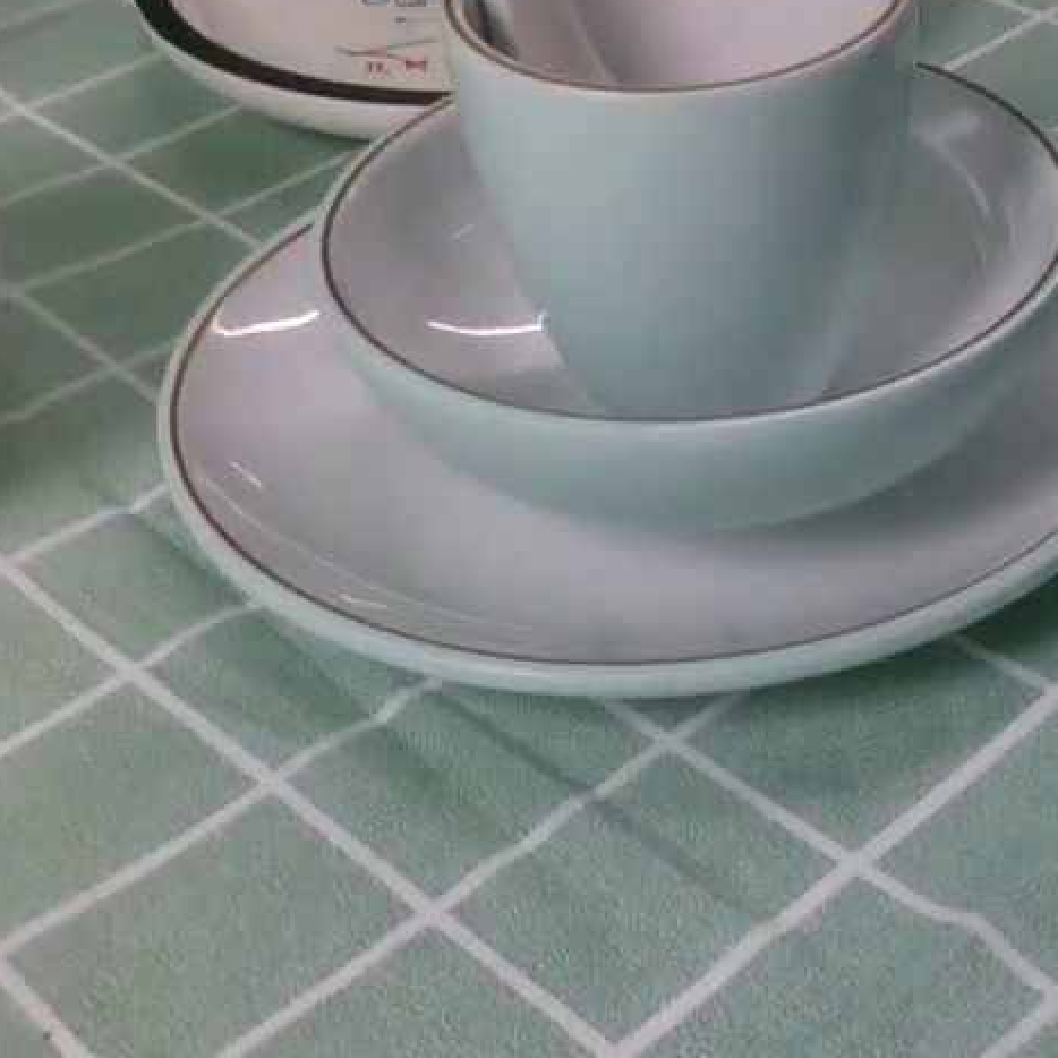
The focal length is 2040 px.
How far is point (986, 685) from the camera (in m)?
0.325
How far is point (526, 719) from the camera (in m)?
0.323
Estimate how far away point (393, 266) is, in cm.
35.1
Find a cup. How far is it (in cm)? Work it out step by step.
Location: (687, 184)
Endpoints: (470, 152), (902, 152)
Size in pixels = 902 - 470 = 432 px
True size ~ 6.7 cm
Distance from the camera = focal length * true size / size in pixels = 2040 * 6.7 / 432 = 31.6 cm
